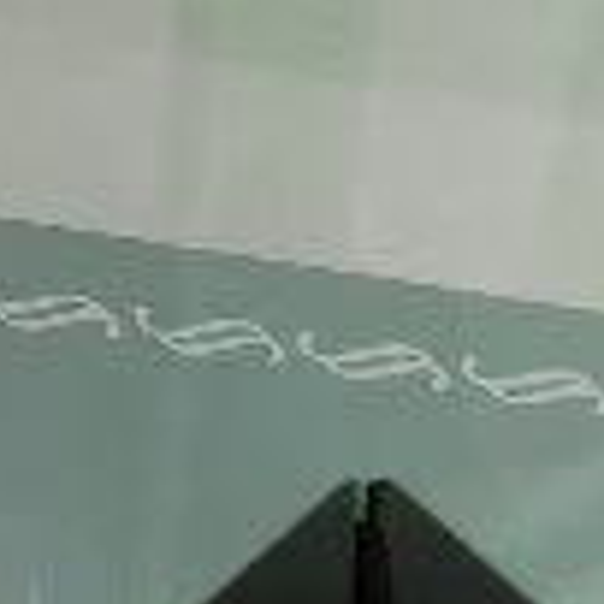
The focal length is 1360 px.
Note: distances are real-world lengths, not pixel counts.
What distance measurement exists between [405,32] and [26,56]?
8.0 cm

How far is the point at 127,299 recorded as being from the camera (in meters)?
0.306

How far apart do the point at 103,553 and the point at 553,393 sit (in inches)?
4.50

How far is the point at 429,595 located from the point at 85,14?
0.560 ft

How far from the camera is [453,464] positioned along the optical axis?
0.319m

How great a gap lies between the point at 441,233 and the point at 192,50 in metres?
0.067

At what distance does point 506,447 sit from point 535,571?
0.035 m

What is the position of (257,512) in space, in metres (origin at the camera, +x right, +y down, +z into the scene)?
(-0.010, 0.050, 0.325)

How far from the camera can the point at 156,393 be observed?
314 millimetres

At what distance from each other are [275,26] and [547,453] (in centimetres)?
11.8

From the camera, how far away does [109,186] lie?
11.66 inches

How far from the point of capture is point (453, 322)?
0.998ft

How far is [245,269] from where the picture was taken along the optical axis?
30.2 cm

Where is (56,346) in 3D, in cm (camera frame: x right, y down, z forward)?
(-5.6, 1.0, 31.1)

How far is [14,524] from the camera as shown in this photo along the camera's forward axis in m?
0.329

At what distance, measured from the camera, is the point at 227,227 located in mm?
298

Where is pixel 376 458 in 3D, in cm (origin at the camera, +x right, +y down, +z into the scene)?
(1.7, 3.7, 31.9)

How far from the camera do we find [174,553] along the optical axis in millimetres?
330
